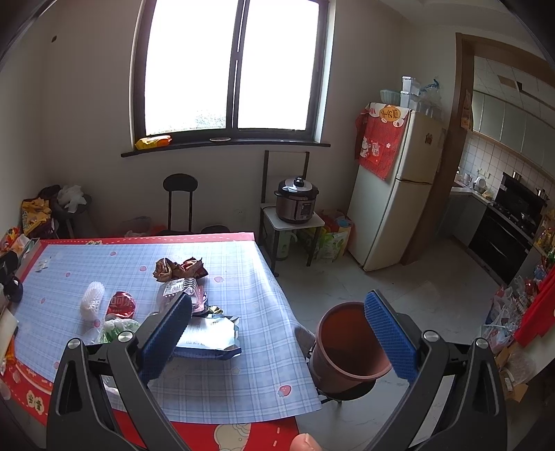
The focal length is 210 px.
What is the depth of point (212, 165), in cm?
144.8
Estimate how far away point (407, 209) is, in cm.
147.4
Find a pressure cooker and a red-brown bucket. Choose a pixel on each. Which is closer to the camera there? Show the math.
Pressure cooker: at (295, 193), depth ≈ 137.3 cm
Red-brown bucket: at (347, 356), depth ≈ 65.7 cm
Comparison: 65.7 < 137.3
Closer: red-brown bucket
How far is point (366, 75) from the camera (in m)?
1.350
